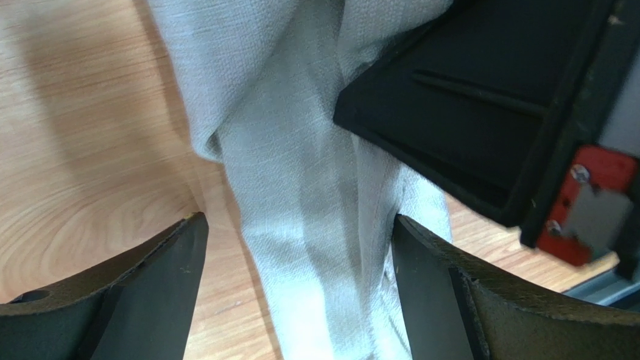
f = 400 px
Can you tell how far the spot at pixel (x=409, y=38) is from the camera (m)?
0.115 meters or so.
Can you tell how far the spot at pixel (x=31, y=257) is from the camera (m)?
0.134 meters or so.
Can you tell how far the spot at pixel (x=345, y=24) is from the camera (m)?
0.124 meters or so.
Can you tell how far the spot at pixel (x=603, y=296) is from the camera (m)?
0.343 meters or so.
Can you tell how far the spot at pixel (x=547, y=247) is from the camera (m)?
0.076 meters or so.
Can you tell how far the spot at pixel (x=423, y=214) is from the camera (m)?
0.188 meters or so.
